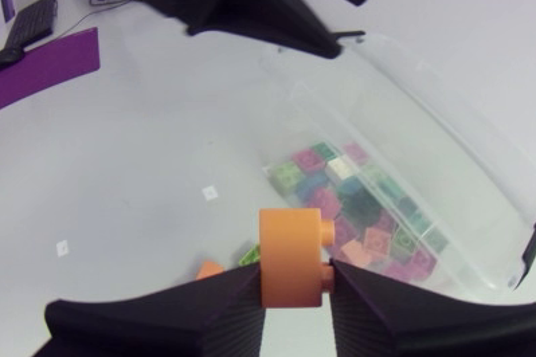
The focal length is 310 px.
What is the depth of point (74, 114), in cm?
38.8
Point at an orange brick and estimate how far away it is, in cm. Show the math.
Pixel: (292, 257)
Edge pixels: (296, 208), (296, 308)
Span in pixels = 308 - 208 = 100 px
True span ~ 3.1 cm
Depth = focal length * true span / span in pixels = 310 * 3.1 / 100 = 9.6 cm
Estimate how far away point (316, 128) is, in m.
0.22
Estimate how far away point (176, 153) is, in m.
0.39
